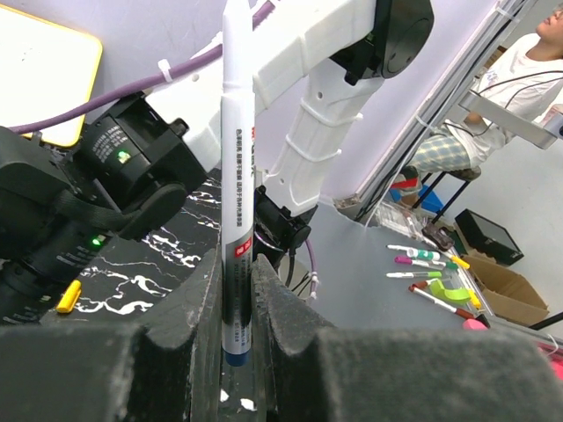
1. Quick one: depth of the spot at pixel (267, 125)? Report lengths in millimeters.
773 mm
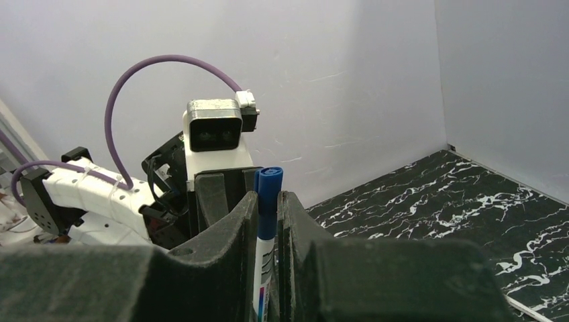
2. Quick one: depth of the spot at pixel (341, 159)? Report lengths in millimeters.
840 mm
